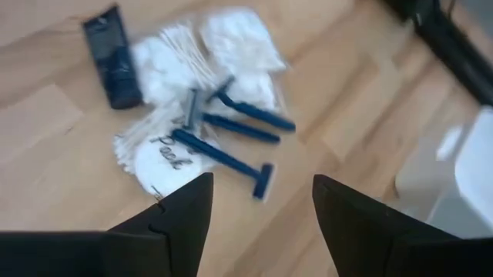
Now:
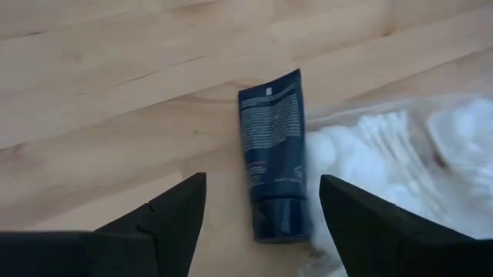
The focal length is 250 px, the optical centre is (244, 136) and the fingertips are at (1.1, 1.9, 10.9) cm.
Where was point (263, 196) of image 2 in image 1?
[110, 82]
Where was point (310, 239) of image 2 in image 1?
[141, 98]
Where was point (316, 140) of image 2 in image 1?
[137, 47]
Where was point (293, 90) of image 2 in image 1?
[116, 18]
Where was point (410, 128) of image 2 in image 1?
[192, 31]
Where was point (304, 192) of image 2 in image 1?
[133, 76]
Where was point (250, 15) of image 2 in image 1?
out of view
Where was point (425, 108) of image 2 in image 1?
[200, 18]
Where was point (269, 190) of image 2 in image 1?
[113, 78]
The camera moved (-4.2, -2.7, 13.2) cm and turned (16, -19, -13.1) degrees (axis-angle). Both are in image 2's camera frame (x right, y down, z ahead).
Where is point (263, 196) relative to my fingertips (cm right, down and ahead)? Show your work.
Match in image 1: (110, 82)
Lens distortion: small
Without the rotation = (110, 82) rotated by (-16, 19, 13.1) degrees = (211, 138)
Parallax in y = 138 - 196 = -58 px
Pixels from centre = 138 - 136 = 2 px
Depth = (focal length × move down - pixels from centre × move ahead) / parallax = (250 × (-2.7) - 2 × 13.2) / (-58) = (-675 - 26.4) / (-58) = -701.4 / (-58) = 12.1 cm
Right of the camera = (x - centre x) × depth / focal length = (263 - 244) × 12.1 / 250 = 0.9 cm
Down from the camera = (y - centre y) × depth / focal length = (196 - 136) × 12.1 / 250 = 2.9 cm
Offset = (right, down, depth) - fingertips = (0.9, 2.9, 12.1) - (1.1, 1.9, 10.9) = (-0.2, 1.0, 1.2) cm
Is that point where the fingertips would close? maybe
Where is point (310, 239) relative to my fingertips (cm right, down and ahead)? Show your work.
Match in image 1: (141, 98)
Lens distortion: small
Without the rotation = (141, 98) rotated by (-16, 19, 13.1) degrees = (232, 157)
Parallax in y = 157 - 239 = -82 px
Pixels from centre = 157 - 136 = 21 px
Depth = (focal length × move down - pixels from centre × move ahead) / parallax = (250 × (-2.7) - 21 × 13.2) / (-82) = (-675 - 277.2) / (-82) = -952.2 / (-82) = 11.6 cm
Right of the camera = (x - centre x) × depth / focal length = (310 - 244) × 11.6 / 250 = 3.1 cm
Down from the camera = (y - centre y) × depth / focal length = (239 - 136) × 11.6 / 250 = 4.8 cm
Offset = (right, down, depth) - fingertips = (3.1, 4.8, 11.6) - (1.1, 1.9, 10.9) = (2.0, 2.9, 0.7) cm
Is that point where the fingertips would close? no
